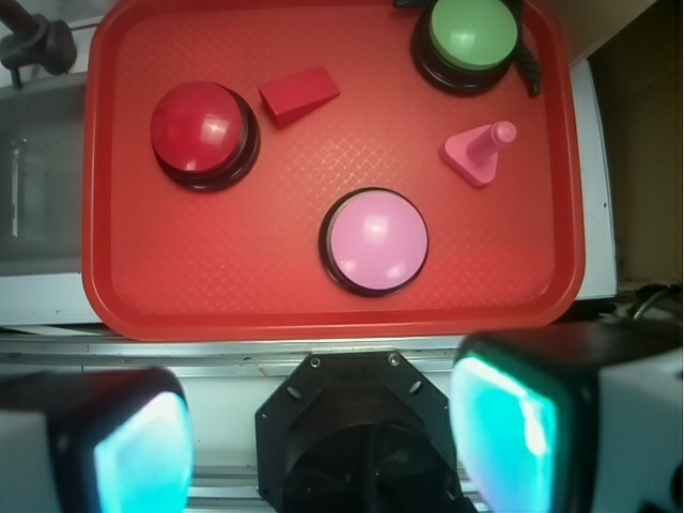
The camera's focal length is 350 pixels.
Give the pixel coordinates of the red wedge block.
297,95
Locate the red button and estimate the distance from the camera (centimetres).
201,130, 24.7 cm
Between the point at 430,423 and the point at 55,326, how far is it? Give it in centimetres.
31.1 cm
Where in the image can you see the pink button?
376,241
